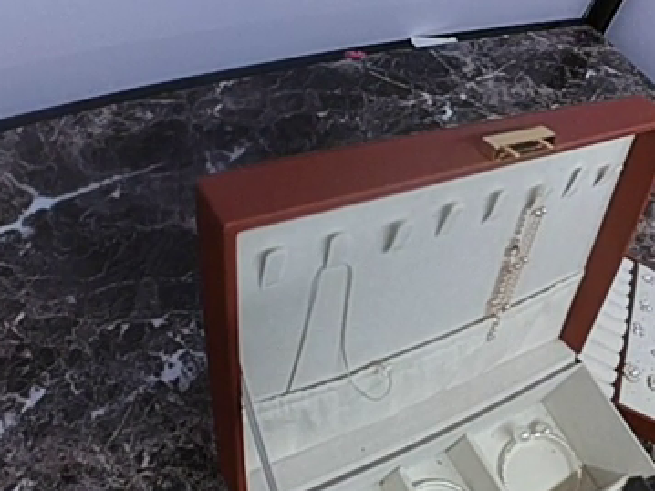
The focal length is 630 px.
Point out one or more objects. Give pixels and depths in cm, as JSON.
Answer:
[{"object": "red-brown box", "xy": [376, 168], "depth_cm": 20.9}]

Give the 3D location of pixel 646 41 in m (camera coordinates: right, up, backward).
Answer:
(0.473, 0.301, -0.812)

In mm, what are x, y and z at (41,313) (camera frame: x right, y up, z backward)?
(-187, -46, -379)

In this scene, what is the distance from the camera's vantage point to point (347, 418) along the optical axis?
11.93 inches

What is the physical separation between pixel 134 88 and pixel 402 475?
404 millimetres

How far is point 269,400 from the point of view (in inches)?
10.43

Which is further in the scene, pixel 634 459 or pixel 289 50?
pixel 289 50

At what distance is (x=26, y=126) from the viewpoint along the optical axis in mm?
467

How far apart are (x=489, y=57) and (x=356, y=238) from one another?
0.52 meters

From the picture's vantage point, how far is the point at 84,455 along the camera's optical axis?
13.10 inches

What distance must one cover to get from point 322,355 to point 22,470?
7.83 inches

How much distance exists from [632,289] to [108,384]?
15.80 inches

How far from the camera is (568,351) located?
1.223 feet

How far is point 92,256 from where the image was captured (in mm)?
413

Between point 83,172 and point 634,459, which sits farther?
point 83,172

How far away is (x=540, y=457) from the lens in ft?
1.26

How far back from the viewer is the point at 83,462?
33.0 centimetres

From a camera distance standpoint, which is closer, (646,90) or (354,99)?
(354,99)
